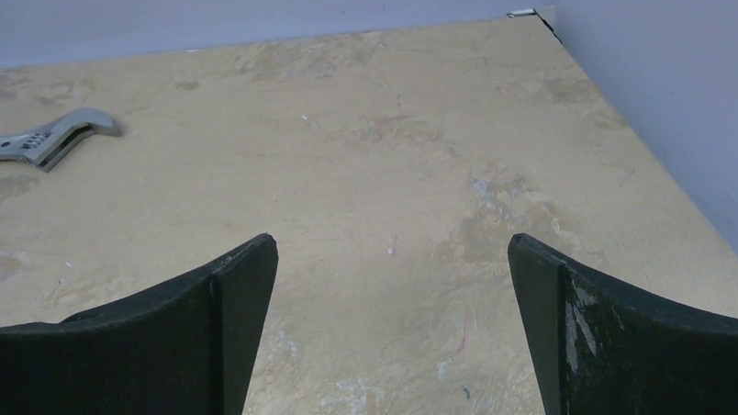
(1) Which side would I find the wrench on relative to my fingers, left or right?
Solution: left
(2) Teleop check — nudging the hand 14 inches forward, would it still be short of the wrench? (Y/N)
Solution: N
